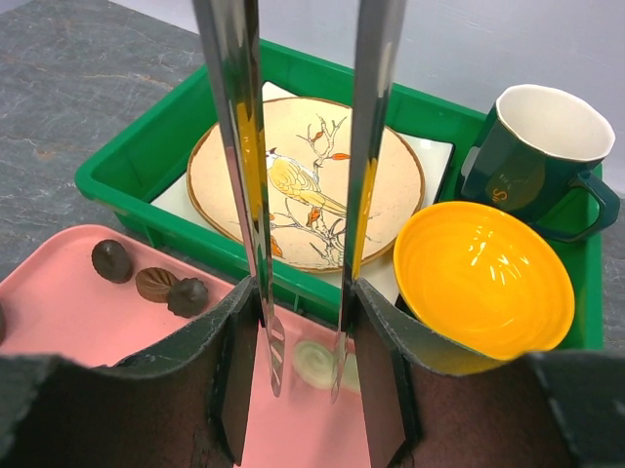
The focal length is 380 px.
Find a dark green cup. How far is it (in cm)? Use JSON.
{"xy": [537, 156], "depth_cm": 25.4}
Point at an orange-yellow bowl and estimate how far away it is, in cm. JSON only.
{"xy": [483, 278], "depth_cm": 28.8}
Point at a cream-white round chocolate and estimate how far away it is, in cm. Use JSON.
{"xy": [314, 363], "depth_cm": 25.6}
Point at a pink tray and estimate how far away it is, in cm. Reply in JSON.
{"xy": [59, 302], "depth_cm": 27.8}
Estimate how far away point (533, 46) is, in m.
0.362
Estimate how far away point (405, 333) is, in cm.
9.1
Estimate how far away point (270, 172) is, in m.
0.342
